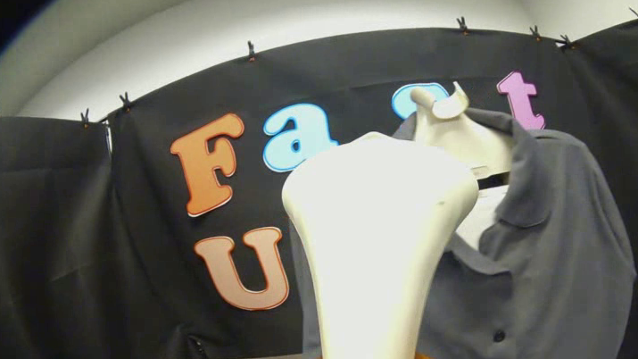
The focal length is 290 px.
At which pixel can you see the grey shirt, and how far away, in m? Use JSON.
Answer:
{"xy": [546, 279], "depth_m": 0.232}

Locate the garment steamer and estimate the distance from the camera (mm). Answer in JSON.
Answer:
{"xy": [372, 261], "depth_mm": 100}

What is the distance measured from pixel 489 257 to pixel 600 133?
1.119 m

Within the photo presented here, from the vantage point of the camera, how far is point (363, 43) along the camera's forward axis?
99.0 centimetres

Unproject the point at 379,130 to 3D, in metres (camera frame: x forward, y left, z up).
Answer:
(0.955, -0.195, 0.192)

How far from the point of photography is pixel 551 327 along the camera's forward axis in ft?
0.702

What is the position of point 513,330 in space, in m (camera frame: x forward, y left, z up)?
(0.224, -0.210, -0.181)

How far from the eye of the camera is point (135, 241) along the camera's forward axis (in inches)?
39.28

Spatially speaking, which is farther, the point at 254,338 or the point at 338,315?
the point at 254,338

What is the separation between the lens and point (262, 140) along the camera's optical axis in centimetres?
101.1

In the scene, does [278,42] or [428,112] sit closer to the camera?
[428,112]

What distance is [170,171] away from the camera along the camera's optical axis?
1037 millimetres

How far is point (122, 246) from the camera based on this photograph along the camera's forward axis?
93.9 centimetres

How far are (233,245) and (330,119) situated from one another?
59.7cm

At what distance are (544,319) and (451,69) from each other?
0.970 m

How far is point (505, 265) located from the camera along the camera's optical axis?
24.4 cm

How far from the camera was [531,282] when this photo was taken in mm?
234

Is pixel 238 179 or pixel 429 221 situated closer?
pixel 429 221

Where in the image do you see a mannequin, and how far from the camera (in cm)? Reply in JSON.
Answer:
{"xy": [452, 131], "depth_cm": 30.1}

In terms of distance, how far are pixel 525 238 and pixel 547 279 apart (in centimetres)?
6.3
